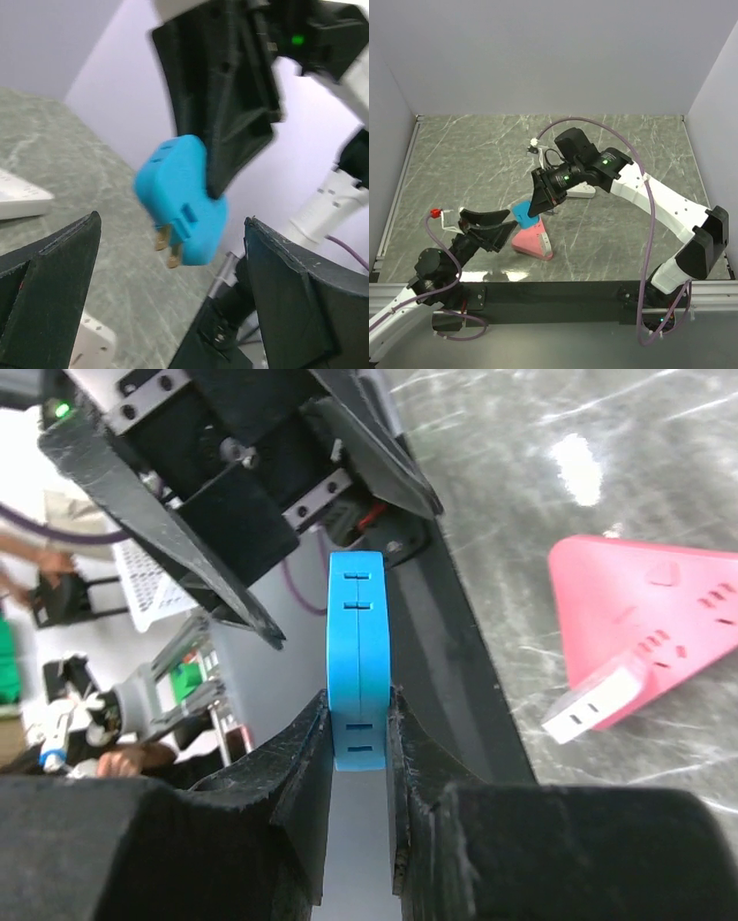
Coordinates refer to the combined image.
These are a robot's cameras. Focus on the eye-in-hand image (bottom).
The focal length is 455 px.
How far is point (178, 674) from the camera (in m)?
0.933
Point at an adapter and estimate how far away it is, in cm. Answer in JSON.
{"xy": [356, 633], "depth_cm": 12.0}
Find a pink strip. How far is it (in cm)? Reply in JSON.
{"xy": [657, 610], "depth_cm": 27.6}
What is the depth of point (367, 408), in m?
0.179
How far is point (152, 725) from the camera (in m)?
0.959
